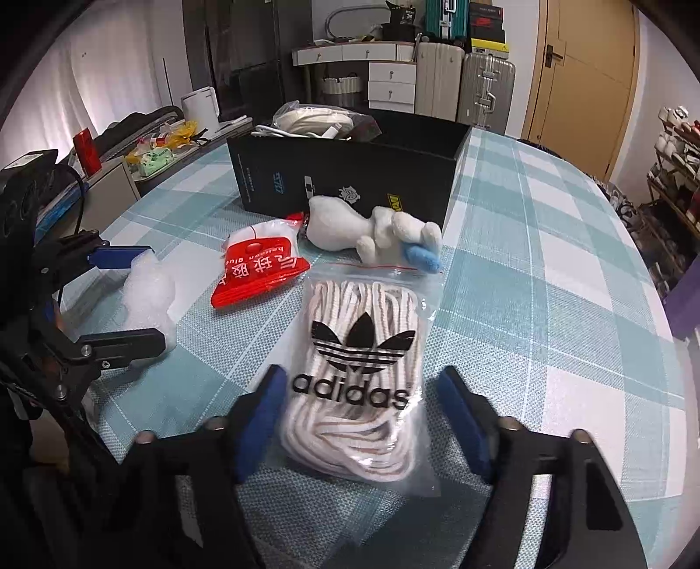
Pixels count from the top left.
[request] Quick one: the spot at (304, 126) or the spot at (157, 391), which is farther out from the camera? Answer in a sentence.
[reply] Between the spot at (157, 391) and the spot at (304, 126), the more distant from the lens is the spot at (304, 126).
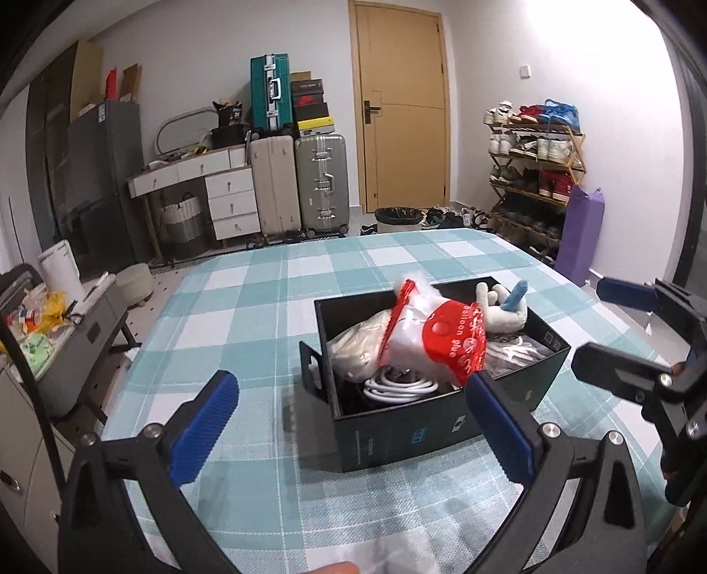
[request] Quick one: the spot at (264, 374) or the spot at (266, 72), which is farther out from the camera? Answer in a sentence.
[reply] Between the spot at (266, 72) and the spot at (264, 374), the more distant from the lens is the spot at (266, 72).
